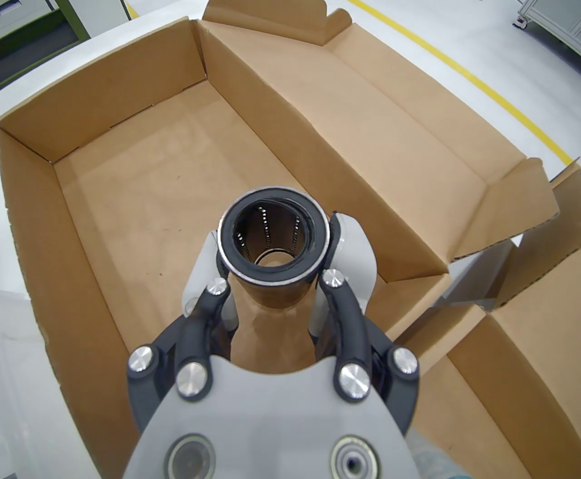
From the viewpoint of this photo, the linear bearing at <277, 284> is 9.3 centimetres away.
The surface at <488, 365> has a depth from the camera of 12.9 centimetres.
Along the camera's viewing axis, the surface at <267, 321> is 17.3 centimetres out.
A straight line from the surface at <488, 365> to the linear bearing at <277, 284> would be 15.9 centimetres long.
The surface at <507, 341> sits 10.9 centimetres from the camera.
The depth at the surface at <414, 215> is 13.3 centimetres.
